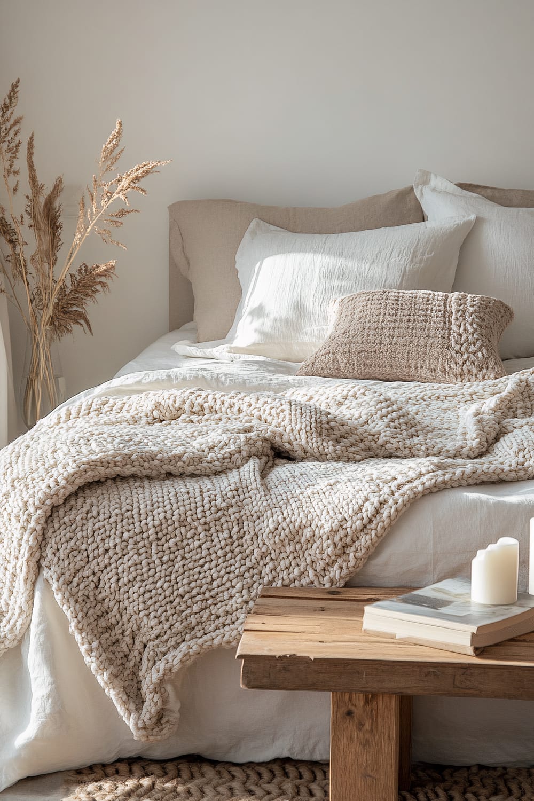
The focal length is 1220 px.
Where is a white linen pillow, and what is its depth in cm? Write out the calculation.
Position in the image: (324, 278)
Edge pixels: (175, 345), (473, 220)
Span in pixels = sqrt((473 - 175)^2 + (345 - 220)^2) = 323 px
Actual span ≈ 78.0 cm
Depth = focal length * actual span / span in pixels = 1220 * 78.0 / 323 = 294.6 cm
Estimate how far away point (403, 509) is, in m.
1.983
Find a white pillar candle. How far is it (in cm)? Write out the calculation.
Position in the image: (495, 573)
Edge pixels: (487, 603), (506, 536)
Span in pixels = sqrt((506 - 487)^2 + (603 - 536)^2) = 70 px
Actual span ≈ 10.5 cm
Depth = focal length * actual span / span in pixels = 1220 * 10.5 / 70 = 183.0 cm
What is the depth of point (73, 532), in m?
2.008
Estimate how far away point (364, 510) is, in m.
1.978
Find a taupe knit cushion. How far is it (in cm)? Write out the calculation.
Position in the image: (412, 337)
Edge pixels: (301, 364), (508, 324)
Span in pixels = sqrt((508 - 301)^2 + (364 - 324)^2) = 211 px
Actual span ≈ 44.4 cm
Depth = focal length * actual span / span in pixels = 1220 * 44.4 / 211 = 256.7 cm
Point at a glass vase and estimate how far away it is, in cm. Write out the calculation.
Position in the image: (39, 379)
Edge pixels: (31, 427), (44, 337)
Span in pixels = sqrt((44 - 31)^2 + (427 - 337)^2) = 91 px
Actual span ≈ 24.2 cm
Depth = focal length * actual span / span in pixels = 1220 * 24.2 / 91 = 324.4 cm
